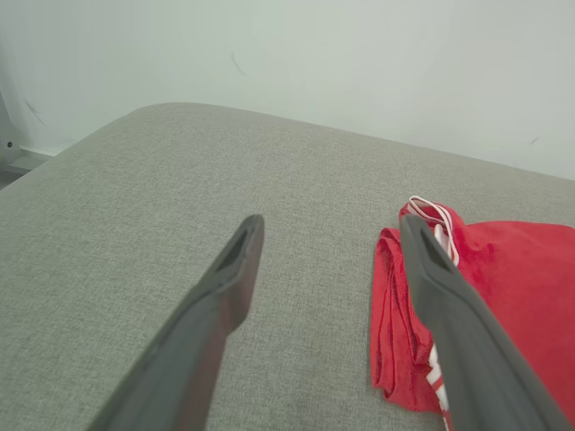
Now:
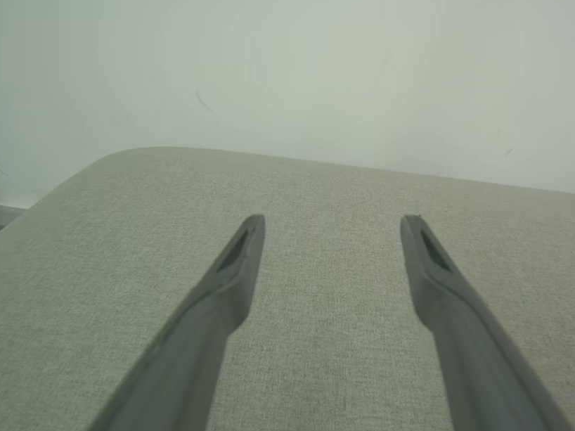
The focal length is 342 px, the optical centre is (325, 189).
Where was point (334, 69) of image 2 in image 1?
[368, 44]
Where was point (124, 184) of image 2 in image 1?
[161, 131]
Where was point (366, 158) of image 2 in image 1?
[390, 136]
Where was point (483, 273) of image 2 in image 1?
hidden
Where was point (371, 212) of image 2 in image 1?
[395, 178]
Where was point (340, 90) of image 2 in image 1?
[372, 65]
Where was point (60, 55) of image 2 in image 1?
[105, 9]
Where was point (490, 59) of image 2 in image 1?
[525, 46]
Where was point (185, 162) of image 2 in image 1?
[218, 117]
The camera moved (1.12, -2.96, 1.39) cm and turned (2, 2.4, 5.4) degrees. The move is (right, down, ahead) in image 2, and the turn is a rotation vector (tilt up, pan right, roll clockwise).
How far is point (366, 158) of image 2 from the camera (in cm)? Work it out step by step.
Same point in image 1: (390, 136)
Lens distortion: small
Without the rotation = (390, 136) rotated by (-2, -2.4, -5.4) degrees = (370, 143)
Parallax in y = 143 − 158 = -15 px
Pixels from centre = 143 − 189 = -46 px
Depth = (focal length × move down − pixels from centre × move ahead) / parallax = (342 × (-2.96) − (-46) × 1.39) / (-15) = (-1012.32 − (-63.94)) / (-15) = -948.38 / (-15) = 63.2 cm
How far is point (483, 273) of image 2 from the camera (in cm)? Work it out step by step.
Same point in image 1: hidden, so can't triangulate
Estimated depth ≈ 29.1 cm
